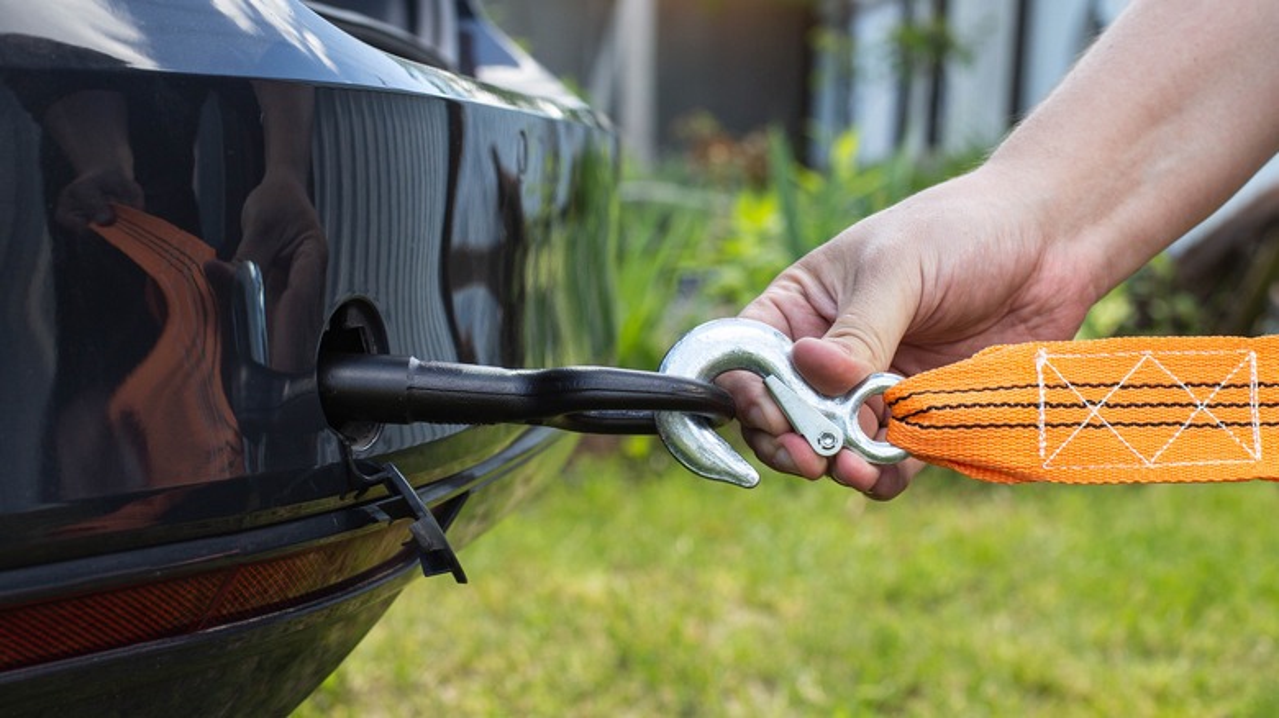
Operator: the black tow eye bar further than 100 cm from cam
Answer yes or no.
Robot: No.
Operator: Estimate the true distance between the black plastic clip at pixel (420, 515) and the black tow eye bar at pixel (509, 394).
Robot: The 3D distance between the black plastic clip at pixel (420, 515) and the black tow eye bar at pixel (509, 394) comes to 5.4 cm.
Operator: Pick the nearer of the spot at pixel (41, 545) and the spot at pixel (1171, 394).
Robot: The spot at pixel (41, 545) and the spot at pixel (1171, 394) differ in depth, and the closer of them is the spot at pixel (41, 545).
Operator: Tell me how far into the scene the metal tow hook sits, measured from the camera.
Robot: The metal tow hook has a depth from the camera of 76.0 cm.
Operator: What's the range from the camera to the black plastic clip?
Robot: Measured from the camera, the black plastic clip is 70.0 cm away.
